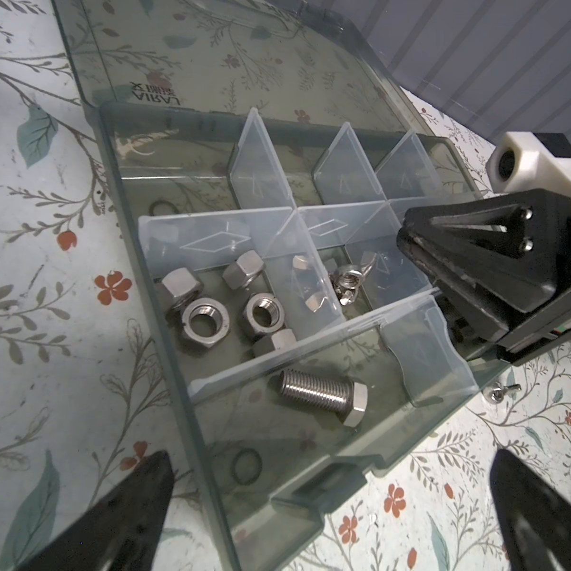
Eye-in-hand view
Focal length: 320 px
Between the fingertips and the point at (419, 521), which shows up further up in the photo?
The fingertips are further up in the photo.
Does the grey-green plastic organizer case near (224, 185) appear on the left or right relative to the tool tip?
That's left.
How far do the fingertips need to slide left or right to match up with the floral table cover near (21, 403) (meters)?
From here, 0.126 m left.
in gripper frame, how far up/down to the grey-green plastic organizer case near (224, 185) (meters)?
It's 0.046 m up in the gripper's frame.
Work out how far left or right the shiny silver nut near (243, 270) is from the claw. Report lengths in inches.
It comes to 1.9 in left.
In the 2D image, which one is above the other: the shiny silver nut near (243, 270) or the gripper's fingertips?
The shiny silver nut near (243, 270) appears above the gripper's fingertips in the 2D image.
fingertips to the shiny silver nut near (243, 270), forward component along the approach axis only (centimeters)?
That'd be 9.7 cm.
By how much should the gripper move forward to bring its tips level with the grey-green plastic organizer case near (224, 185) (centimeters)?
16.2 cm.
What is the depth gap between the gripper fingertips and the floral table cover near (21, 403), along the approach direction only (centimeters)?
3.4 cm from the fingertips.
